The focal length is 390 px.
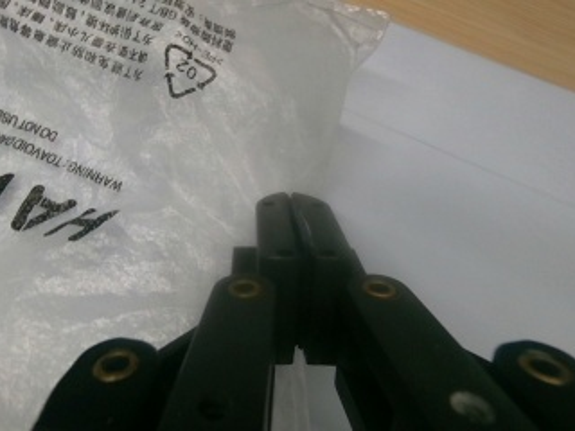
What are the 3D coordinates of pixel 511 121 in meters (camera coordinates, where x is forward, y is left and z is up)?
(0.156, -0.086, 0.036)

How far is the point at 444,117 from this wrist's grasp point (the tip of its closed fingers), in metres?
0.084

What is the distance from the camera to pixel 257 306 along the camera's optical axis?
0.224ft

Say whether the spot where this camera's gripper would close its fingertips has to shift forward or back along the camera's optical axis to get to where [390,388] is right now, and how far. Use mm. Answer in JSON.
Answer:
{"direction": "back", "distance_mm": 56}

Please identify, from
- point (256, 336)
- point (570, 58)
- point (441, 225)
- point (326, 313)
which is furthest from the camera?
point (570, 58)

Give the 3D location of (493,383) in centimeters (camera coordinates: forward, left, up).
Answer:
(5.3, -2.7, -2.2)

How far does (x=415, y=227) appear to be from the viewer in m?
0.135

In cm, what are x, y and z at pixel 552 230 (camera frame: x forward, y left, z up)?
(14.2, -9.2, -0.5)

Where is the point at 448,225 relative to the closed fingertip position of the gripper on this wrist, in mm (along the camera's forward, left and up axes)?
(24, -54, 3)

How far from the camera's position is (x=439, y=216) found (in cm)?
13.8

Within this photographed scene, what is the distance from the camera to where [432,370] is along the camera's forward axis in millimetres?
55

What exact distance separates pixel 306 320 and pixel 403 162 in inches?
3.25

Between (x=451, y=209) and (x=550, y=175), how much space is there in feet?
0.140

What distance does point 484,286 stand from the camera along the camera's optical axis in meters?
0.132

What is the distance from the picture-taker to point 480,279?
132 mm

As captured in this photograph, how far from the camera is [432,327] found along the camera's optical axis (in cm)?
6.4

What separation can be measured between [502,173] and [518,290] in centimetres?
4.2

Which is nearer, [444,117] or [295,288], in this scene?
[295,288]

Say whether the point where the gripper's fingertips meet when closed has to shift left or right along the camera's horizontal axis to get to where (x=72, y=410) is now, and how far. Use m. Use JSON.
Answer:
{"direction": "left", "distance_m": 0.028}

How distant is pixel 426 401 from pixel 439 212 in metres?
0.097

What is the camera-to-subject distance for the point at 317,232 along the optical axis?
9.0 cm

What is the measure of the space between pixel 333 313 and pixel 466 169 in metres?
0.092

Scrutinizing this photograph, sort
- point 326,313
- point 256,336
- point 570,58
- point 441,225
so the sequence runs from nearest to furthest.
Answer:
1. point 256,336
2. point 326,313
3. point 441,225
4. point 570,58

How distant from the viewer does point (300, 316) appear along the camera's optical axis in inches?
3.29

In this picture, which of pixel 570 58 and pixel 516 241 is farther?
pixel 570 58

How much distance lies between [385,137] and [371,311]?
93 millimetres

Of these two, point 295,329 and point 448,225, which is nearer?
point 295,329
